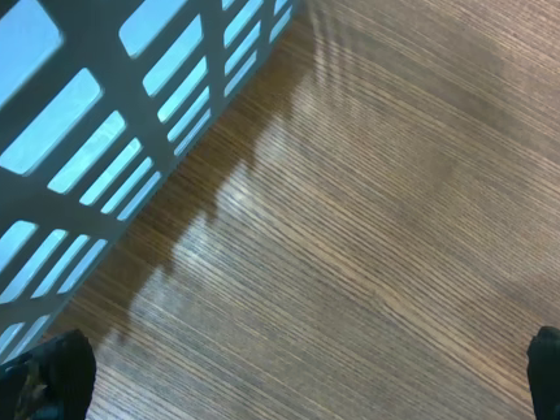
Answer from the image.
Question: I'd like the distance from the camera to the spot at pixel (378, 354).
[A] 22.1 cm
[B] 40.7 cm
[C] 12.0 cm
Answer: A

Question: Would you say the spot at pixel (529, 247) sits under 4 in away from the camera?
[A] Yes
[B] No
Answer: B

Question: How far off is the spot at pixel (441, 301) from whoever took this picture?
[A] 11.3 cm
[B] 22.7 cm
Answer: B

